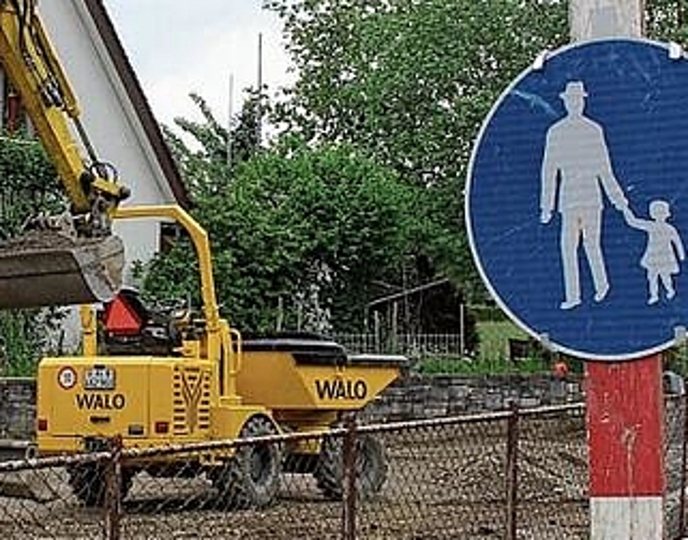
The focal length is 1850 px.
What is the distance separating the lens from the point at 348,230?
30.9 metres

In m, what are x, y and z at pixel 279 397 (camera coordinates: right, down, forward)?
(-0.62, 1.24, 18.09)

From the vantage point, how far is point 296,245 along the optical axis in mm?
30270

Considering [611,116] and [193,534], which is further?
[193,534]

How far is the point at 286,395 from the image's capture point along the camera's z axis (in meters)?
18.1

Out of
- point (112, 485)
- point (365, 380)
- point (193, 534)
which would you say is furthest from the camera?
point (365, 380)

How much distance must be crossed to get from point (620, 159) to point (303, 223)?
25942 mm

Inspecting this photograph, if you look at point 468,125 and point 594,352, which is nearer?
point 594,352

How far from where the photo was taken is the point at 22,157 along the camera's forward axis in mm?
26323

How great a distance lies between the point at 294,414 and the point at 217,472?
213cm

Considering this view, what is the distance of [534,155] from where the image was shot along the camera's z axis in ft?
15.6

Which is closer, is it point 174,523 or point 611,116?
point 611,116

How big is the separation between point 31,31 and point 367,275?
56.9 feet

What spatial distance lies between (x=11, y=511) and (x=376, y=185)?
17.8 meters

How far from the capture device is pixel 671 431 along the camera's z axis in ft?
56.4

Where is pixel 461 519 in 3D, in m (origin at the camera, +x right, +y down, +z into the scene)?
(0.97, 2.05, 15.26)

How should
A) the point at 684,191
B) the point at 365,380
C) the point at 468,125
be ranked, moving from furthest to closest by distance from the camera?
the point at 468,125 > the point at 365,380 > the point at 684,191

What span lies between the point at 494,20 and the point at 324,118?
11.1 metres

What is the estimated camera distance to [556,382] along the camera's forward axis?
31.3 meters

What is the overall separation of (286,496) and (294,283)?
12979 mm

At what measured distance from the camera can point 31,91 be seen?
1481 centimetres

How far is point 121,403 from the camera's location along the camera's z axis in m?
16.3

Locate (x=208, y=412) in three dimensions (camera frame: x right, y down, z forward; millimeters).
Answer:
(-1226, 1296, 16815)
